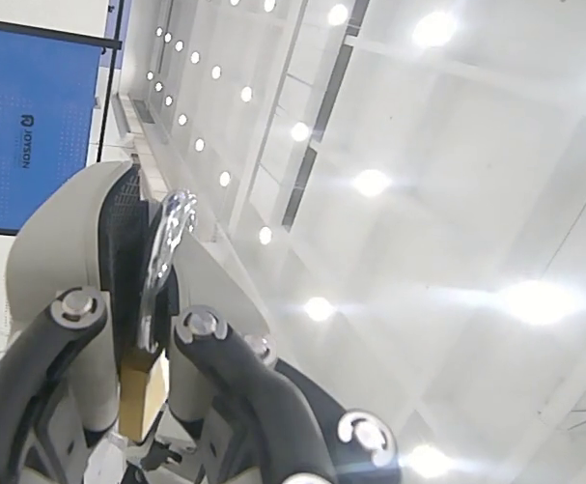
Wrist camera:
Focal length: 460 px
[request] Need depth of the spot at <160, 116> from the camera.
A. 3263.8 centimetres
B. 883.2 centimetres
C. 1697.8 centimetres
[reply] B.
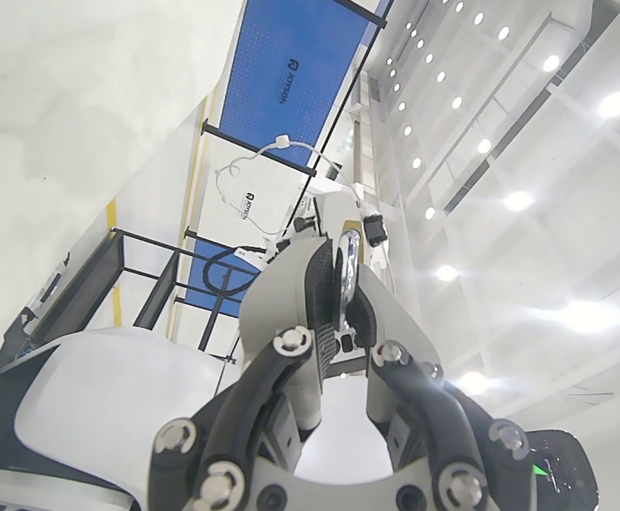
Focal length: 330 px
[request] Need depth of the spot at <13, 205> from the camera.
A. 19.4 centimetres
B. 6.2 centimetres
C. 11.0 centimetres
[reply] A.
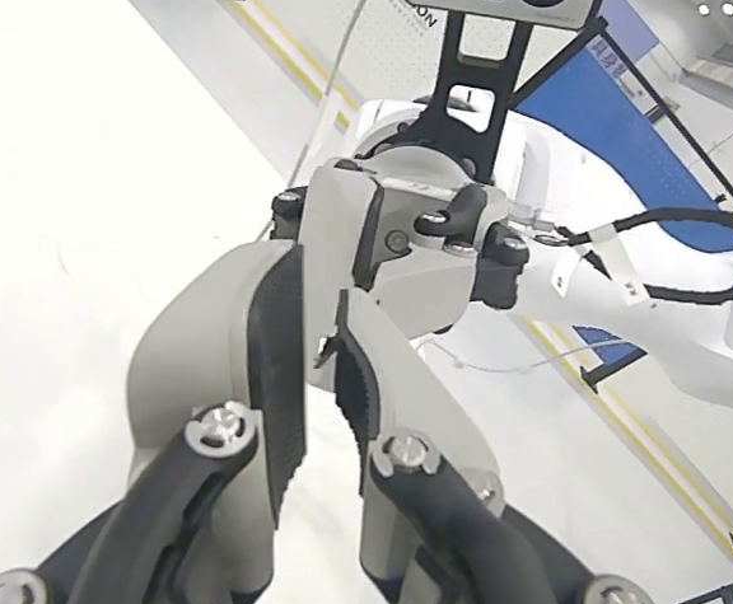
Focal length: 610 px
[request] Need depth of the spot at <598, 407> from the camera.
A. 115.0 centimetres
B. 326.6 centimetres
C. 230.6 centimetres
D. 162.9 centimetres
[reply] B.
